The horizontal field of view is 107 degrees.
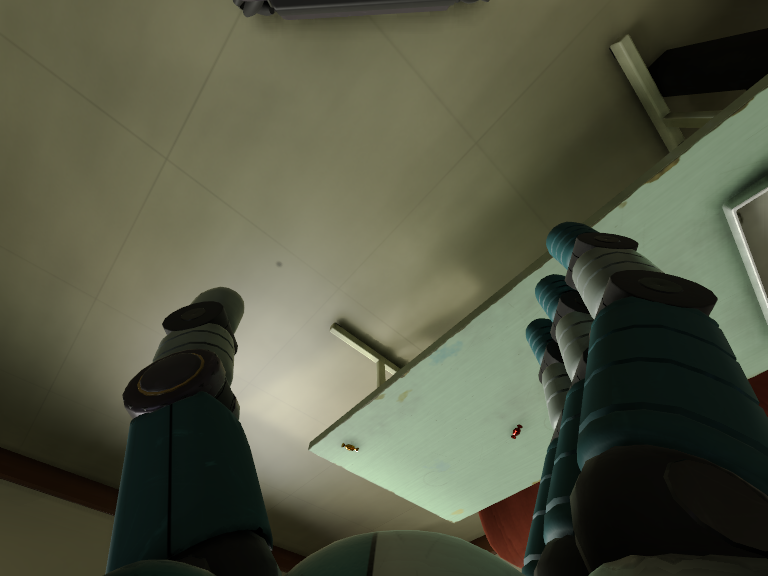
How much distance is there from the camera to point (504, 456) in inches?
25.80

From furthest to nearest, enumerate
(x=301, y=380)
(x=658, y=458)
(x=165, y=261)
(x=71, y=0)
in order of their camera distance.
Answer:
(x=301, y=380) → (x=165, y=261) → (x=71, y=0) → (x=658, y=458)

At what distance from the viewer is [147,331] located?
1.052m

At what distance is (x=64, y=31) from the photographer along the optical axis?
656 mm

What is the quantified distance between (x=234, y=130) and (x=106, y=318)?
2.783 ft

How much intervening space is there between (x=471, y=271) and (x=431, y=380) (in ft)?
1.648

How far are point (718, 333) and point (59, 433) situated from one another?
2.134m

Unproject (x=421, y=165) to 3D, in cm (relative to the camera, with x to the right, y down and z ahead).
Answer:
(10.4, -34.1, 79.1)

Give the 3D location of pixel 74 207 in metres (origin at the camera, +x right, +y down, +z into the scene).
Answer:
(-0.917, -0.239, 0.842)

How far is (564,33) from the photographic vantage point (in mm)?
660

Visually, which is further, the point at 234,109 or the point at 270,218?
the point at 270,218

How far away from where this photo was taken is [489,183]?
813 mm

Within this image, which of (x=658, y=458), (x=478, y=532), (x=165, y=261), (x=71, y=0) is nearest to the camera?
(x=658, y=458)

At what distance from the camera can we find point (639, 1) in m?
0.635

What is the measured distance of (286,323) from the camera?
1037mm

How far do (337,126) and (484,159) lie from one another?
16.04 inches

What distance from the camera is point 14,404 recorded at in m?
1.230

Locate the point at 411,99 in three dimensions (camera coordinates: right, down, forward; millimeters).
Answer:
(70, -477, 719)

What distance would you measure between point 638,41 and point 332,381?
135.7 cm

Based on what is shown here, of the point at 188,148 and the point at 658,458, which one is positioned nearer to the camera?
the point at 658,458

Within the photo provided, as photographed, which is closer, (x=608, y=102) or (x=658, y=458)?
(x=658, y=458)

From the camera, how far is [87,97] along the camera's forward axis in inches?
28.16

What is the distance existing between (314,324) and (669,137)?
115.9cm
